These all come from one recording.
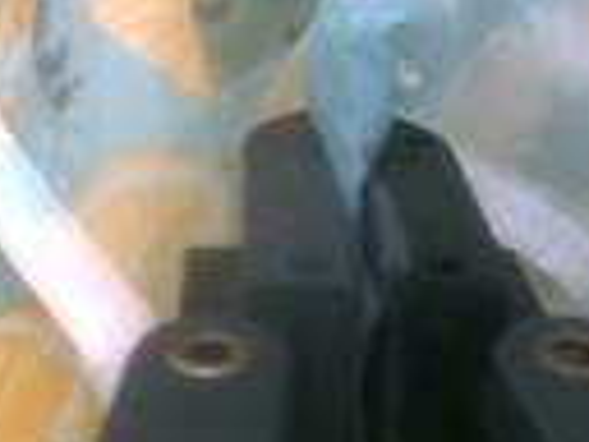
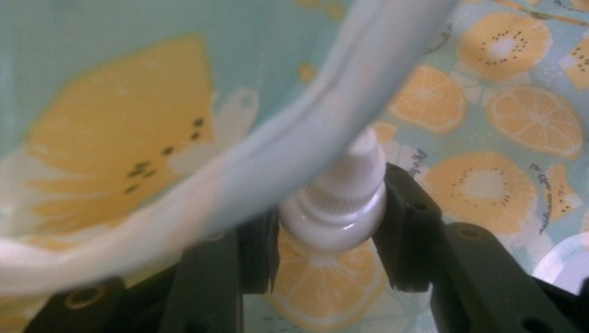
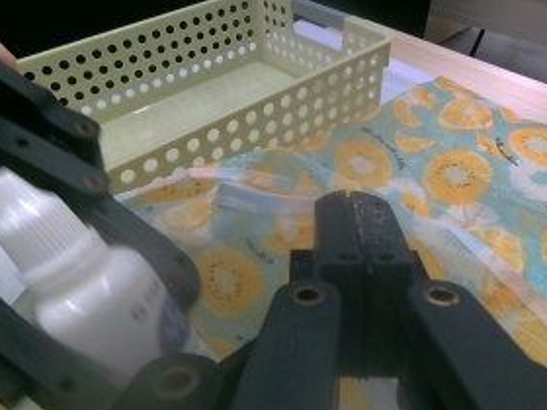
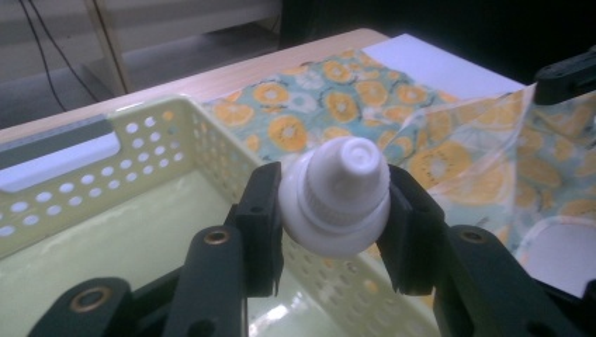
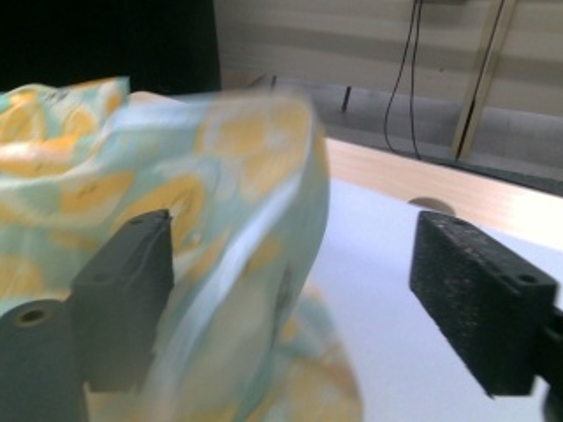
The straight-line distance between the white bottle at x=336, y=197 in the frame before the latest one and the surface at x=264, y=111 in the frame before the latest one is 302 mm.
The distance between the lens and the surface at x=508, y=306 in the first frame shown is 83 mm.
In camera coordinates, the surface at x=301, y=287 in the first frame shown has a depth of 82 mm.
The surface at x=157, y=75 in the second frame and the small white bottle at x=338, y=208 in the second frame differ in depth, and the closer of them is the small white bottle at x=338, y=208 in the second frame.
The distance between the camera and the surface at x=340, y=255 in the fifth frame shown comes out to 313 mm.
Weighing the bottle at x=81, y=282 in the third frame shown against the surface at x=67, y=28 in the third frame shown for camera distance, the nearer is the bottle at x=81, y=282 in the third frame shown.
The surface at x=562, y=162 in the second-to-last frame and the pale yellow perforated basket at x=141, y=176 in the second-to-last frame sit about 458 mm from each other.
